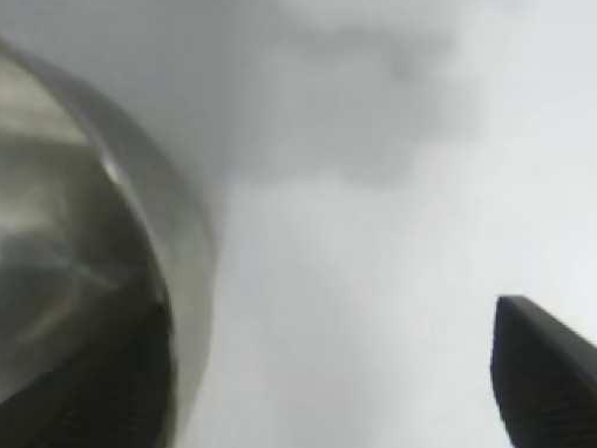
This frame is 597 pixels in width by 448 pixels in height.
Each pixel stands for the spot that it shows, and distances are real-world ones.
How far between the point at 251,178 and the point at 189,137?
0.032 metres

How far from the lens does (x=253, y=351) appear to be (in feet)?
0.856

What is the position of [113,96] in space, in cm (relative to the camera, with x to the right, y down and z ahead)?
(-7.9, -5.4, 25.7)

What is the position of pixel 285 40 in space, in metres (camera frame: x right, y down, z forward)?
(-0.005, -0.072, 0.234)

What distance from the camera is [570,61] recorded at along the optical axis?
8.22 inches

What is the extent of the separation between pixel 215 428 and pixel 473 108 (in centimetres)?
17.4

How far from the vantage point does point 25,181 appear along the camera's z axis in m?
0.259

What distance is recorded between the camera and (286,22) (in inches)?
9.14

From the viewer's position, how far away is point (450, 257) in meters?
0.233

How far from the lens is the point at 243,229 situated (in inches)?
9.95

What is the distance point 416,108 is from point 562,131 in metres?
0.053

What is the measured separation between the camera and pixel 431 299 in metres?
0.238

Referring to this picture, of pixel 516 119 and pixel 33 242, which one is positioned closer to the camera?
pixel 516 119

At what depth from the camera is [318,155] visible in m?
0.239

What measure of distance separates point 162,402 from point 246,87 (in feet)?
0.498

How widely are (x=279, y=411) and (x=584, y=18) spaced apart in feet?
0.638

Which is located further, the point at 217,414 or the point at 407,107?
the point at 217,414

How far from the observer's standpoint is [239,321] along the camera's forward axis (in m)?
0.261

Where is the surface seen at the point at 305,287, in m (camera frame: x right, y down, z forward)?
(0.003, 0.026, 0.250)

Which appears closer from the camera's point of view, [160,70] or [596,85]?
[596,85]

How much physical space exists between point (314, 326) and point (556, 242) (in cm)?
10.0
